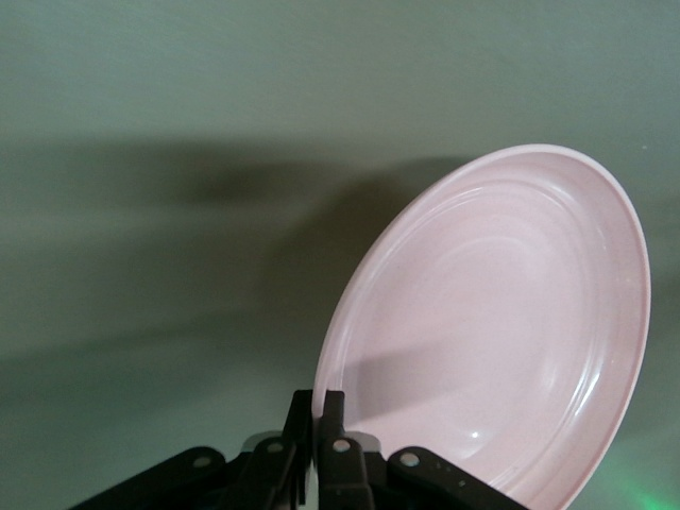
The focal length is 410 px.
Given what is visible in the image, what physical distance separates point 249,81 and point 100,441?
20.8 centimetres

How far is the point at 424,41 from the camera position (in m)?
0.208

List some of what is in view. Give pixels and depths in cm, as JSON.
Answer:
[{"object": "pink plate", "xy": [511, 329], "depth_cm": 18.6}]

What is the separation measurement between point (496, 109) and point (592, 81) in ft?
0.236

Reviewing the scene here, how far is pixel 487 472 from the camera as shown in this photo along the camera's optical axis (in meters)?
0.202

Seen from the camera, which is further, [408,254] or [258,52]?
[258,52]

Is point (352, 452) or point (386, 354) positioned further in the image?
point (386, 354)

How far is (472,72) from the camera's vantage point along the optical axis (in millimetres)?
223

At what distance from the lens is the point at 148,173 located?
0.186 meters

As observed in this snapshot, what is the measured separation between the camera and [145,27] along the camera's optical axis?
0.544 feet

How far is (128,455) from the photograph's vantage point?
23.6cm

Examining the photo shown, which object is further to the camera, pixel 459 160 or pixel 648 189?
pixel 648 189

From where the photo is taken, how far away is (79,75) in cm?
16.5

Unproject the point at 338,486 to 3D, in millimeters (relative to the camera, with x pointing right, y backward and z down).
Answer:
(-1, -93, 51)

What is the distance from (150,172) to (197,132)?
0.028m

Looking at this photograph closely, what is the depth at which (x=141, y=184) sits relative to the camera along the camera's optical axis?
18.7 cm

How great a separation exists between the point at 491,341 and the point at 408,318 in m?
0.048

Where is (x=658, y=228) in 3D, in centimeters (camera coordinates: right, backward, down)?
(25.4, -33.0, -2.5)
